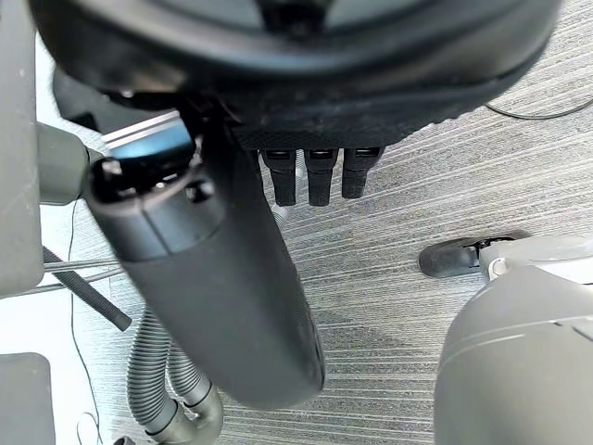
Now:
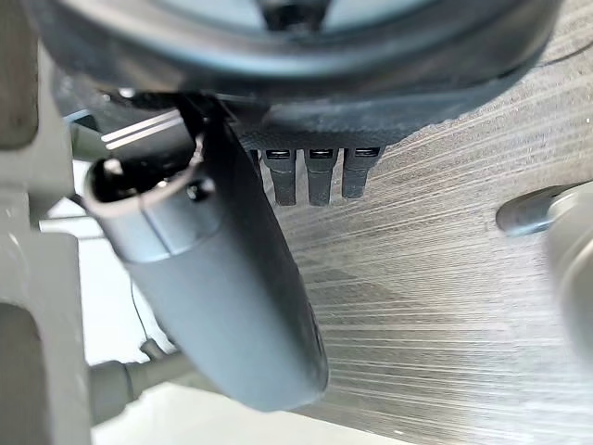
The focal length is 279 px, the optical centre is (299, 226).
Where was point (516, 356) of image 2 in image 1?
hidden
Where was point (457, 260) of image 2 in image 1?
[459, 306]
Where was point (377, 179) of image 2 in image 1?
[374, 217]
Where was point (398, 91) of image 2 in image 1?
on the gripper
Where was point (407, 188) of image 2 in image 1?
[406, 229]
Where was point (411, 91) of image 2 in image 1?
on the gripper
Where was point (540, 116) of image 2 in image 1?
[540, 167]
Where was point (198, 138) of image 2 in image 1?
on the gripper
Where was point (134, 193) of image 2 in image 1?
on the gripper
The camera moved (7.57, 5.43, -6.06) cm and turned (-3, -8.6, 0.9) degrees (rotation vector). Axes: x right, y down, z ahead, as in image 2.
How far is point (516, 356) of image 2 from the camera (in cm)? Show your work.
Same point in image 1: hidden, so can't triangulate
Estimated depth ~ 50.7 cm
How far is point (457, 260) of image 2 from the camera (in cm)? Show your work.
Same point in image 1: (459, 306)
Lens distortion: small
Without the rotation = (459, 306) rotated by (3, 8.6, -0.9) degrees = (519, 295)
Disparity in x = 519 - 457 = 62 px
Pixels from centre = 519 - 299 = 220 px
Depth = (focal length * move right - pixels from centre * move ahead) / disparity = (279 * 7.57 - 220 * (-6.06)) / 62 = (2112.03 - (-1333.2)) / 62 = 3445.23 / 62 = 55.6 cm
